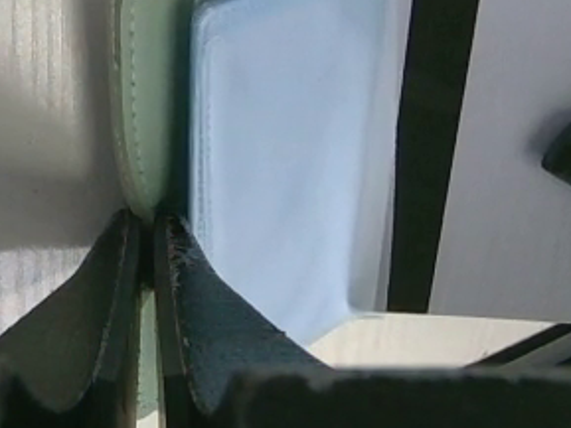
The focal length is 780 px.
[request] Where in the image can you see a blue sleeve?
[reply] [279, 148]
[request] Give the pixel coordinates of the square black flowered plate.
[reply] There isn't a square black flowered plate in this view.
[request] depth of the surface at [419, 70]
[reply] Maybe 16.1 centimeters.
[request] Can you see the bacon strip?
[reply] No
[request] how far is the surface at [287, 75] from the surface at [502, 135] in real life
[reply] Best guess: 5.3 centimeters.
